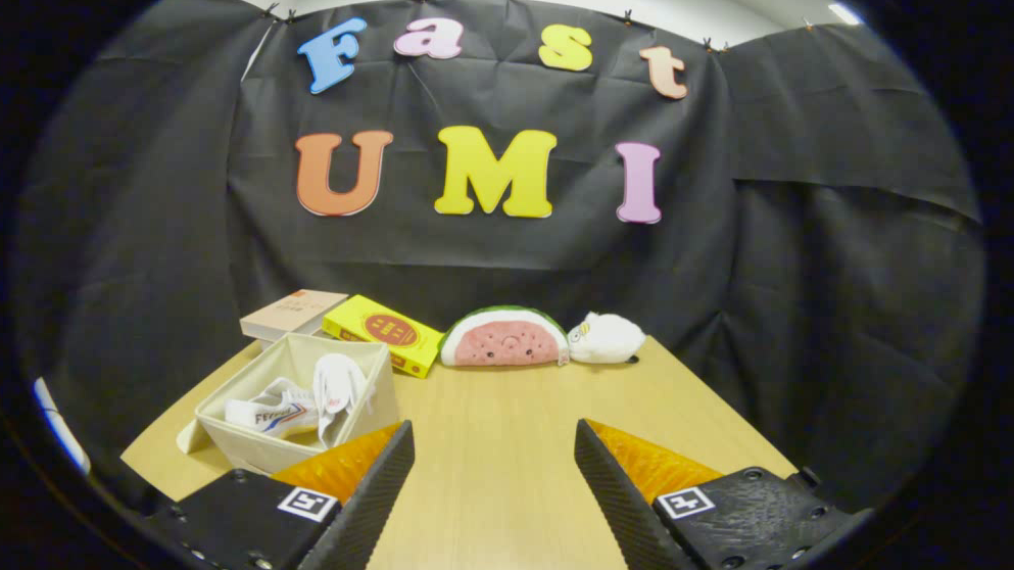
The actual length of the watermelon-slice plush at (x=503, y=338) is close to 27.2cm.
Measured from the camera, the closer of the yellow box and the wooden table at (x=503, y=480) is the wooden table.
The distance between the lens and the small white plush at (x=606, y=338) is 74.2cm.
The distance separating the wooden table and the tan book at (x=292, y=313) is roughly 61.5cm.
